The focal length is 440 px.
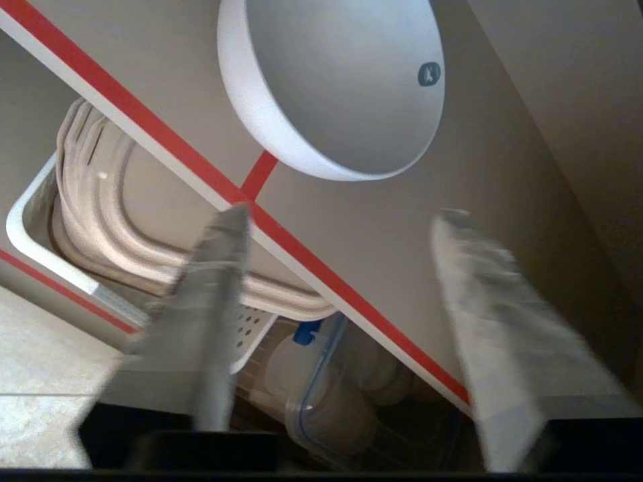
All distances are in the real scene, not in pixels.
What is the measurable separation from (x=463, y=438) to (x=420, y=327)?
0.376m

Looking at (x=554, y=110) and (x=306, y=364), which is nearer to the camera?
(x=554, y=110)

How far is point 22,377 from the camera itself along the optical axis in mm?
560

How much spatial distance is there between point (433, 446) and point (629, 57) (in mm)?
496

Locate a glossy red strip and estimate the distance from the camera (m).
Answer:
(172, 143), 0.194 m

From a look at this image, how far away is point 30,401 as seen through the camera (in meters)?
0.564

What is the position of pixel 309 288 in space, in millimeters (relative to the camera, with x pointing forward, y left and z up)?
(353, 11, -39)

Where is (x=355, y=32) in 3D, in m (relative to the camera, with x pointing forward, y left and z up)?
(0.225, -0.017, 0.107)

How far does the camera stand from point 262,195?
22.3cm

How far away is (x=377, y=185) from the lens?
0.276 metres

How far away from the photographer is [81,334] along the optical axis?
20.23 inches

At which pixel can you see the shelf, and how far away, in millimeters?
(386, 254), 280 millimeters

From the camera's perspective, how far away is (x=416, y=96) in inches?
8.79

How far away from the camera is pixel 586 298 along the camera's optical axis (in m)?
0.481

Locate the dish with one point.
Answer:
(339, 86)

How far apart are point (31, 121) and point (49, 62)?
43.1 centimetres

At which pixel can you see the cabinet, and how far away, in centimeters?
(501,133), 37.7 centimeters

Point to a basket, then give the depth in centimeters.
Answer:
(35, 221), 34.4 centimeters

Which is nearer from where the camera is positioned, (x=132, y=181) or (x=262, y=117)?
(x=262, y=117)

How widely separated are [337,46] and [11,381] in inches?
23.72

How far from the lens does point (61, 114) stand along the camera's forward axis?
539mm

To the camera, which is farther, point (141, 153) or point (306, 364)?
point (306, 364)
